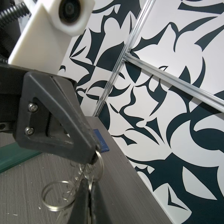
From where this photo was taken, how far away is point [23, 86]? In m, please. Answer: Approx. 0.092 metres.
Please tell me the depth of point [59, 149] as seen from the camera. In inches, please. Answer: Approx. 3.6 inches.
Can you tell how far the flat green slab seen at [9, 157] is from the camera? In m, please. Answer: Approx. 0.343 metres.
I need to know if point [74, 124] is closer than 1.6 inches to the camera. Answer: No.
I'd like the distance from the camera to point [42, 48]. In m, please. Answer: Approx. 0.107 metres.
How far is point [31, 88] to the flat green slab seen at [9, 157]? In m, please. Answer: Approx. 0.392 metres.
